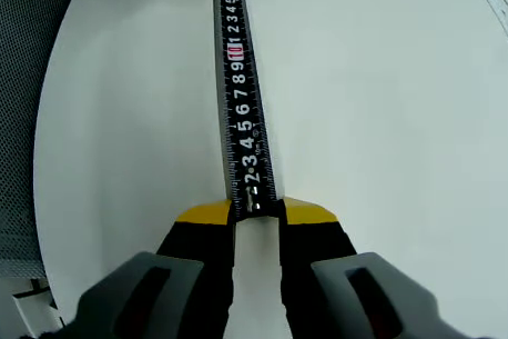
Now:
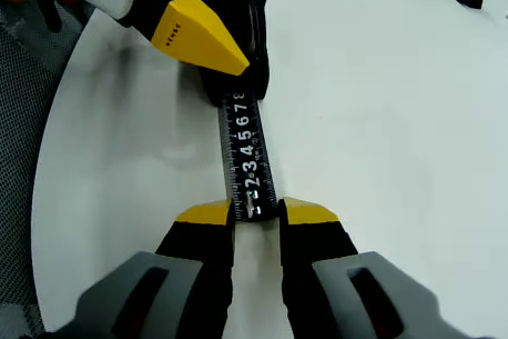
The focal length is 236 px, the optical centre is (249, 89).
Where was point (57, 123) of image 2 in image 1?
[81, 1]
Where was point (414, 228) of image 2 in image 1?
[368, 53]
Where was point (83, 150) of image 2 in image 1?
[105, 8]
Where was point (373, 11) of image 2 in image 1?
out of view
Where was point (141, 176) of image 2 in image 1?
[152, 11]
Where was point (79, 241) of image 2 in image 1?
[92, 71]
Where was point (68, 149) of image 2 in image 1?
[91, 12]
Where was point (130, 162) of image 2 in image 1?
[144, 5]
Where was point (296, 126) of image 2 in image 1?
out of view
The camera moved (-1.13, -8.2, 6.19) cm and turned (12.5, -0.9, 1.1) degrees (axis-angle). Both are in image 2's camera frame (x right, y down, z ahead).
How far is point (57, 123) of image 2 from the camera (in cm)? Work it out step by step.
In image 1: (81, 1)
Lens distortion: too large to triangulate
Depth by eye ≈ 16.3 cm
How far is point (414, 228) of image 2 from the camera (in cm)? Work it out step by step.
In image 1: (368, 53)
Lens distortion: too large to triangulate
Depth by eye ≈ 10.4 cm
